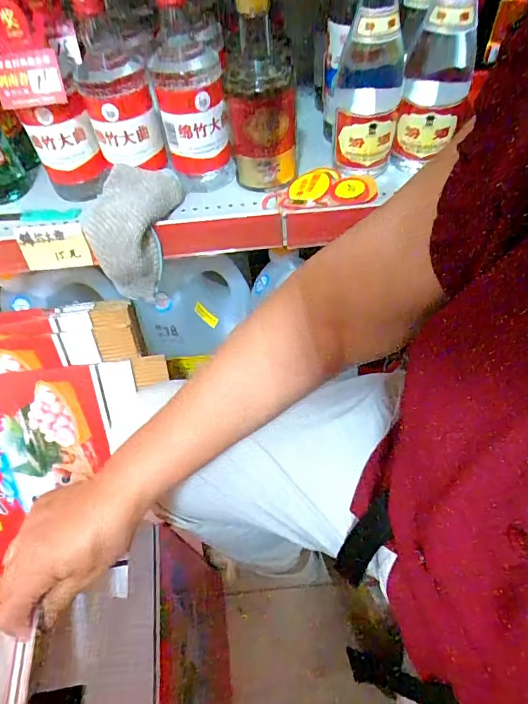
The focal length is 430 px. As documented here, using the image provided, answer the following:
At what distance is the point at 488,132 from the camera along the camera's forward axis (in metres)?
0.214

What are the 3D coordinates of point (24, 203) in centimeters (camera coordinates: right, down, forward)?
(-31.9, -19.8, 57.7)

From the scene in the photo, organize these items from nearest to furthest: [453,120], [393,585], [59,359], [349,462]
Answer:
1. [393,585]
2. [349,462]
3. [453,120]
4. [59,359]

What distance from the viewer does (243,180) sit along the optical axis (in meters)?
0.540

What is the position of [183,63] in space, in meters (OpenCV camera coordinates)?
(-0.090, -0.325, 0.487)

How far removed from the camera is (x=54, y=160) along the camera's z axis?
1.727 ft

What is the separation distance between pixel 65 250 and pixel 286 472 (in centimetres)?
36.3

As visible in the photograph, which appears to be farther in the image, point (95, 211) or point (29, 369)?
point (29, 369)

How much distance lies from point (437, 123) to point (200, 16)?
0.983 feet

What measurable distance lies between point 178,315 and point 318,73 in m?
0.406

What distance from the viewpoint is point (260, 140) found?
523 mm

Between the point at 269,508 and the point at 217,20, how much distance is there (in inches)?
22.45

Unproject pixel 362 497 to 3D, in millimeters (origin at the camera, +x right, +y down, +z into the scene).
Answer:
(94, 140, 416)

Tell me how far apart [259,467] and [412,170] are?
0.421 metres

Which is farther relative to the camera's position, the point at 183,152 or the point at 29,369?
the point at 29,369

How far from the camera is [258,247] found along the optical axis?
20.79 inches

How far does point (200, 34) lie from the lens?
534 mm

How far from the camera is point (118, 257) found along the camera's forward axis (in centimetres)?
49.4

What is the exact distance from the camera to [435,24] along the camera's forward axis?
1.408 ft

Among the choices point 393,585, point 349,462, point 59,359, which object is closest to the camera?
point 393,585

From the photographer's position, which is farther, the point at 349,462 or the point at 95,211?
the point at 95,211

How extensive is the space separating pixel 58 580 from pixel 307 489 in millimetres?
230

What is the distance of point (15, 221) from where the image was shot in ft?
1.781
